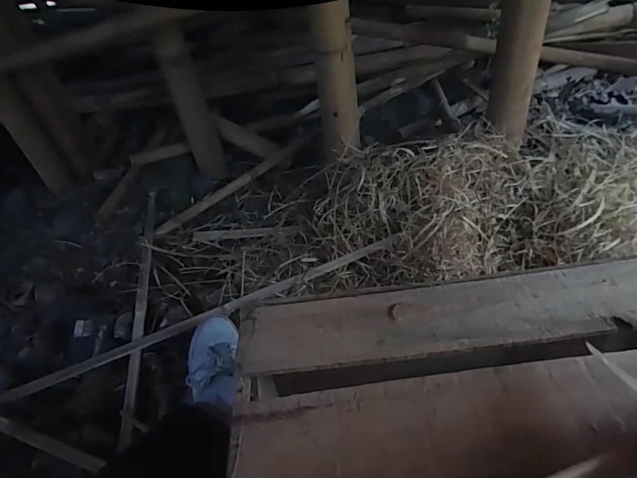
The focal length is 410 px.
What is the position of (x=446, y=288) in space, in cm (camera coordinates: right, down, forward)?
(14.8, 5.7, 47.0)

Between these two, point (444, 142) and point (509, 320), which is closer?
point (509, 320)

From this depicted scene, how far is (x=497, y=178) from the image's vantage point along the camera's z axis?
1.010 m

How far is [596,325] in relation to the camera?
1.315 feet

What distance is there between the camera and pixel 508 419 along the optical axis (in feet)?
1.111

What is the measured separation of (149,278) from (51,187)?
552 mm

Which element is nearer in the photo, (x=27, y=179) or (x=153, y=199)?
(x=153, y=199)

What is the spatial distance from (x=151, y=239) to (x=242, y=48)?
0.788m

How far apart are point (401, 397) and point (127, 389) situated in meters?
0.641

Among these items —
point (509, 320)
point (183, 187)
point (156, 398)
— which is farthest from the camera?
point (183, 187)

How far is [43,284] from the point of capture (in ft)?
3.173

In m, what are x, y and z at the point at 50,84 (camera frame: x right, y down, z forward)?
(-0.778, -0.448, 1.181)

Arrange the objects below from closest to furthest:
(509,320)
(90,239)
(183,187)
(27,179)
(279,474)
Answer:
(279,474)
(509,320)
(90,239)
(183,187)
(27,179)

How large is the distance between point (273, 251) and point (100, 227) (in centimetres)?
53.6

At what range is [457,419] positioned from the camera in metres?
0.343

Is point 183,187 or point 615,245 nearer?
point 615,245

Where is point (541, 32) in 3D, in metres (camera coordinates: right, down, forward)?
(0.508, -0.471, 0.926)

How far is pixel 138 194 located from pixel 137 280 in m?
0.338

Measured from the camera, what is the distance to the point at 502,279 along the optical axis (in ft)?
1.531

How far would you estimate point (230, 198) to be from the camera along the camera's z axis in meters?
1.255

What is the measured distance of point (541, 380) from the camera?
0.362m

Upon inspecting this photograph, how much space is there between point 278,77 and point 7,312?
1131 mm

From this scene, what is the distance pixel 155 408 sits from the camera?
30.66 inches
